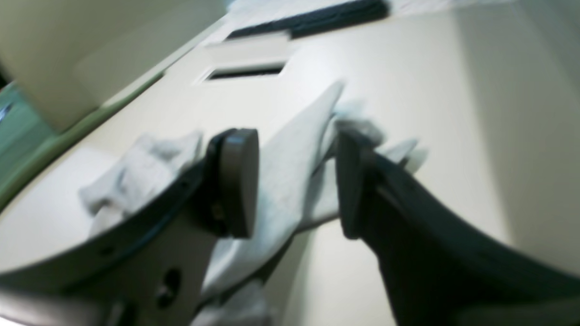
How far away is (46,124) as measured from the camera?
1.932 ft

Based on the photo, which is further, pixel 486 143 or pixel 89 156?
pixel 89 156

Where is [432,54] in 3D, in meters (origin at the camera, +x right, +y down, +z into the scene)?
(0.235, -0.178, 0.425)

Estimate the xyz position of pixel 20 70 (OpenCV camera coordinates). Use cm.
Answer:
(-50.9, -17.5, 49.5)

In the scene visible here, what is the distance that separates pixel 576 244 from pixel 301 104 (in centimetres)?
34.2

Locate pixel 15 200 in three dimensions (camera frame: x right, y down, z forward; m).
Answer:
(-0.460, 0.062, 0.441)

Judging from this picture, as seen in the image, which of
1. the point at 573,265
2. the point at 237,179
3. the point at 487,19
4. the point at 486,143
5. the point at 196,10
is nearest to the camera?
the point at 237,179

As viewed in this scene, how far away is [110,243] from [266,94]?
438mm

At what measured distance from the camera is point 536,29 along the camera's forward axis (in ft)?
1.308

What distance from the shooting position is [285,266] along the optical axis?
9.31 inches

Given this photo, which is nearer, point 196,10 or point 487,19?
point 487,19

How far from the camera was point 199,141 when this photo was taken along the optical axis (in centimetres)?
40.8

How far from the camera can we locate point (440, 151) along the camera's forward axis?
0.286 metres

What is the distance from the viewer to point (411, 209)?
6.6 centimetres

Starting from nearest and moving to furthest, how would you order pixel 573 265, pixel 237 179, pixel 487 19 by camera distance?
pixel 237 179 < pixel 573 265 < pixel 487 19

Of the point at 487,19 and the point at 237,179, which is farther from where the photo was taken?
the point at 487,19

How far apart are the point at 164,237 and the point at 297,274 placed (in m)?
0.187

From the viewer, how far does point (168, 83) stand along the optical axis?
2.063ft

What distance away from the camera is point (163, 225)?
0.066m

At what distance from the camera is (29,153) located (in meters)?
0.506

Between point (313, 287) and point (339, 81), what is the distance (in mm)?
334

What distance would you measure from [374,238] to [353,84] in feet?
1.245

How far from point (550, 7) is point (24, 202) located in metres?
0.945
